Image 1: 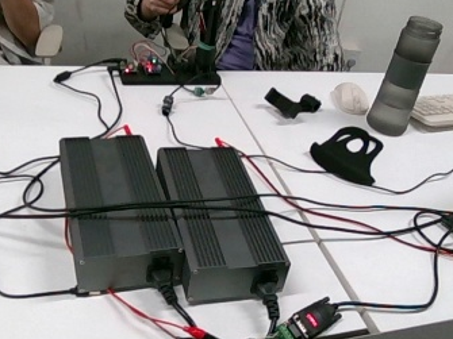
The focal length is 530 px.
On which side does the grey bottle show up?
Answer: Right
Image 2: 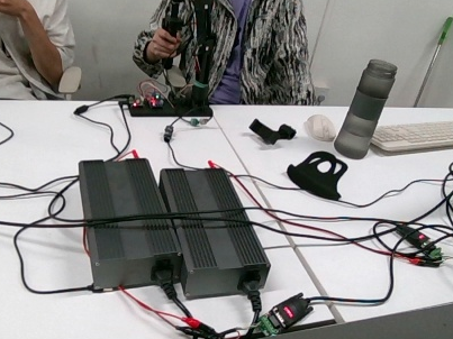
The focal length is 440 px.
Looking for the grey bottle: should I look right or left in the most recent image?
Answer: Right
